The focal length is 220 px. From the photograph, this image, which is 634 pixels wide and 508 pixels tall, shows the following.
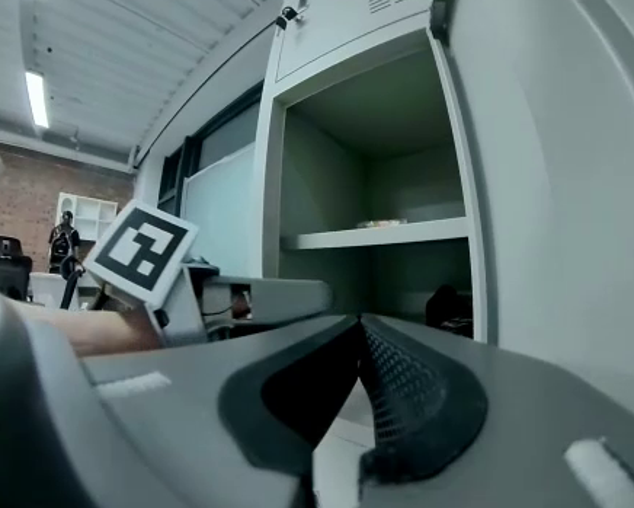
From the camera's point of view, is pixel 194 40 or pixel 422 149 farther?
pixel 194 40

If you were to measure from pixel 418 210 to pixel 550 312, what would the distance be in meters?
0.50

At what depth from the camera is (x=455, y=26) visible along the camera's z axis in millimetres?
102

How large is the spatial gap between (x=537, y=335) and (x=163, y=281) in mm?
217

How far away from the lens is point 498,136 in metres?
0.10

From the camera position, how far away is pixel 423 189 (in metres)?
0.51

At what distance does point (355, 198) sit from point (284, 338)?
0.48 meters

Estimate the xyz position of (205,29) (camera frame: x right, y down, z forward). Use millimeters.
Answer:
(-1037, -1736, 1184)

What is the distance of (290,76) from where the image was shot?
260 millimetres

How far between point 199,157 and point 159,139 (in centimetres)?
86.5

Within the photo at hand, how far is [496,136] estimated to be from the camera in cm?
10.0

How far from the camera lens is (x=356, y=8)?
0.18 meters

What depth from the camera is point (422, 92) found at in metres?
0.24

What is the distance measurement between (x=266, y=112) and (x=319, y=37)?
0.457 feet

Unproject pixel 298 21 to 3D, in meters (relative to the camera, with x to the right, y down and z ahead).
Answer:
(-0.053, -0.390, 0.253)

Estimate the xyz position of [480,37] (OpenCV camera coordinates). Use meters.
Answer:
(0.104, -0.141, 0.075)

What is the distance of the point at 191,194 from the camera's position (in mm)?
2475

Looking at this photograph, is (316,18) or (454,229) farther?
(316,18)

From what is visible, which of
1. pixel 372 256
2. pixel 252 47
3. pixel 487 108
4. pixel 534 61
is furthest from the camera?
pixel 252 47

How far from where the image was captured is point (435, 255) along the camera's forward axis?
0.49 meters

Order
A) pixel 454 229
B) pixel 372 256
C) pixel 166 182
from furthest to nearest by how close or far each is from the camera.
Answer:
pixel 166 182 > pixel 372 256 > pixel 454 229

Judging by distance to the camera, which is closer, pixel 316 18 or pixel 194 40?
pixel 316 18

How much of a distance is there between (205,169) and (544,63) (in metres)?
2.71
